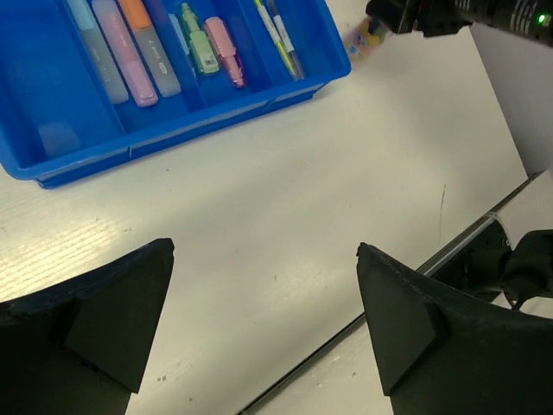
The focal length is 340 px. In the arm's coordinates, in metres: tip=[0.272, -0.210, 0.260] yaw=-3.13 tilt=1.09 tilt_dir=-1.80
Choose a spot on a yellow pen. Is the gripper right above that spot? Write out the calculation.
Yellow pen: pixel (271, 30)
Going straight down, the gripper lands at: (178, 255)
Gap right in the picture ≈ 0.097 m
Gap up in the picture ≈ 0.285 m
Picture right, in the arm's axes = (cos(yaw), sin(yaw)) = (cos(-3.13), sin(-3.13)) = (-1.000, -0.012)
Picture up, in the arm's axes = (-sin(yaw), cos(yaw)) = (0.012, -1.000)
Move = gap right * picture right + gap up * picture up = 0.097 * (-1.000, -0.012) + 0.285 * (0.012, -1.000) = (-0.094, -0.286) m
Target = tip + move = (0.272, -0.210) + (-0.094, -0.286) = (0.178, -0.496) m
Length of the move = sqrt((-0.094)^2 + (-0.286)^2) = 0.301 m
Lined up (within 0.02 m)? 0.301 >= 0.02, so no
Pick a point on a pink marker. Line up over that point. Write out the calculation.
Pink marker: pixel (130, 58)
Going straight down, the gripper lands at: (178, 255)
Gap right in the picture ≈ -0.064 m
Gap up in the picture ≈ 0.202 m
Picture right, in the arm's axes = (cos(yaw), sin(yaw)) = (cos(-3.13), sin(-3.13)) = (-1.000, -0.012)
Picture up, in the arm's axes = (-sin(yaw), cos(yaw)) = (0.012, -1.000)
Move = gap right * picture right + gap up * picture up = -0.064 * (-1.000, -0.012) + 0.202 * (0.012, -1.000) = (0.066, -0.201) m
Target = tip + move = (0.272, -0.210) + (0.066, -0.201) = (0.338, -0.411) m
Length of the move = sqrt(0.066^2 + (-0.201)^2) = 0.212 m
Lined up before moving (within 0.02 m)? 0.212 >= 0.02, so no
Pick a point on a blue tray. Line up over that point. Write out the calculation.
Blue tray: pixel (64, 133)
Going straight down, the gripper lands at: (178, 255)
Gap right in the picture ≈ -0.119 m
Gap up in the picture ≈ 0.118 m
Picture right, in the arm's axes = (cos(yaw), sin(yaw)) = (cos(-3.13), sin(-3.13)) = (-1.000, -0.012)
Picture up, in the arm's axes = (-sin(yaw), cos(yaw)) = (0.012, -1.000)
Move = gap right * picture right + gap up * picture up = -0.119 * (-1.000, -0.012) + 0.118 * (0.012, -1.000) = (0.120, -0.117) m
Target = tip + move = (0.272, -0.210) + (0.120, -0.117) = (0.392, -0.327) m
Length of the move = sqrt(0.120^2 + (-0.117)^2) = 0.168 m
Lined up before moving (within 0.02 m)? 0.168 >= 0.02, so no
